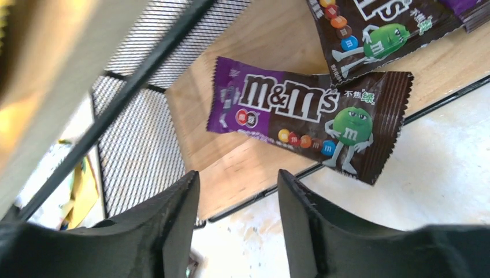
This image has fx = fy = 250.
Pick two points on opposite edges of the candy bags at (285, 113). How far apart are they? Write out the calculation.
Physical size ≈ 13.8 cm
Edge pixels: (212, 104), (400, 129)
Size in the image = √((400 − 212)² + (129 − 104)²) = 190 px
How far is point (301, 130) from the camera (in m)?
0.165
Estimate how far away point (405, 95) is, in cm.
13.3
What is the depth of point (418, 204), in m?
0.148
